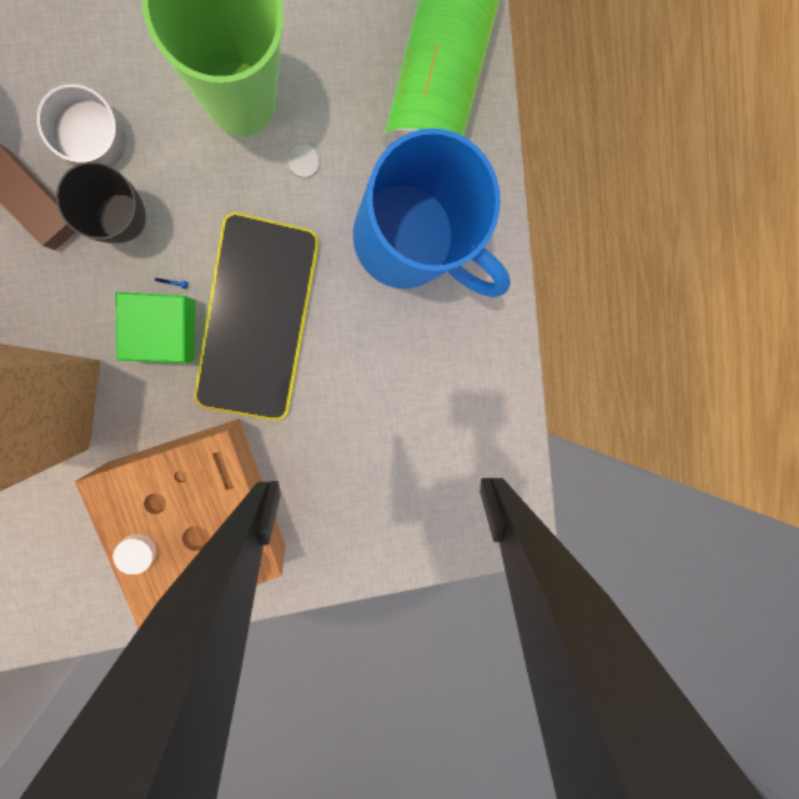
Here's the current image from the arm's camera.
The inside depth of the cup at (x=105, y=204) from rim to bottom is 3.9 centimeters.
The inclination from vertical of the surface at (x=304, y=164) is 90 degrees.
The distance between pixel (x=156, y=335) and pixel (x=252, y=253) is 8.8 centimeters.
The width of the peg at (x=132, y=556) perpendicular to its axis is 2.3 centimeters.
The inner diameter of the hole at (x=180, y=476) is 0.8 centimeters.
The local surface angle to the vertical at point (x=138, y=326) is 90 degrees.
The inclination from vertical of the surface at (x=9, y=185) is 90 degrees.
